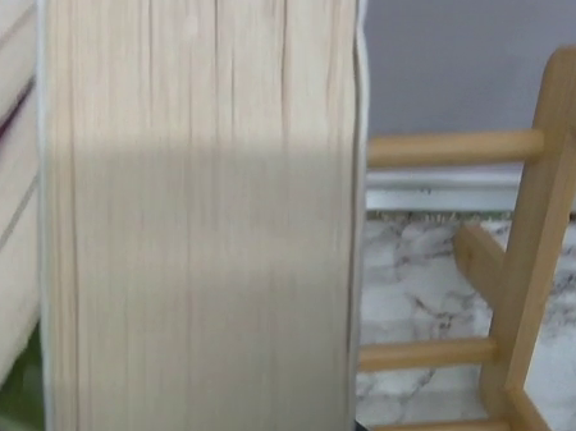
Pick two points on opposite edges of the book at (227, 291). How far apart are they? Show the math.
Real size ≈ 3.8 cm
Edges: (45, 291), (357, 291)
Size in pixels = 357 - 45 = 312 px
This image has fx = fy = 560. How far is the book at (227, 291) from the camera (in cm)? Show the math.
Depth = focal length · real size / size in pixels = 560 · 3.8 / 312 = 6.8 cm
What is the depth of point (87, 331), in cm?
6.6
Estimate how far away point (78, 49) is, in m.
0.064
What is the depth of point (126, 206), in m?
0.065
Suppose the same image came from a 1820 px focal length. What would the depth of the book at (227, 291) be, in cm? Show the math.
Depth = focal length · real size / size in pixels = 1820 · 3.8 / 312 = 22.2 cm
